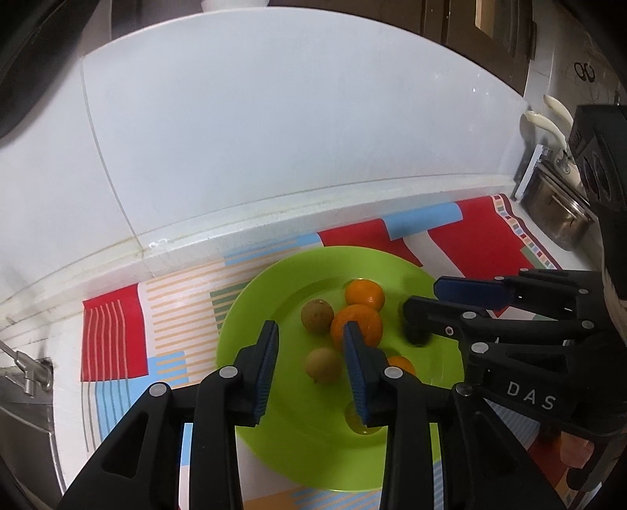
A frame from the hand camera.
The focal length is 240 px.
Prompt: distance from camera to the surface at [434, 414] (inches)? Number only.
Response: 2.4

Prompt: distance from camera to the surface at [133, 292] (inches)? Number only.
Response: 7.9

Prompt: distance from camera to the surface at [419, 102] (inches)? Number only.
Response: 7.9

Prompt: distance from camera to the surface at [491, 299] (inches)? Number only.
Response: 4.5

Prompt: distance from camera to the surface at [275, 431] (inches)? Number only.
Response: 5.3

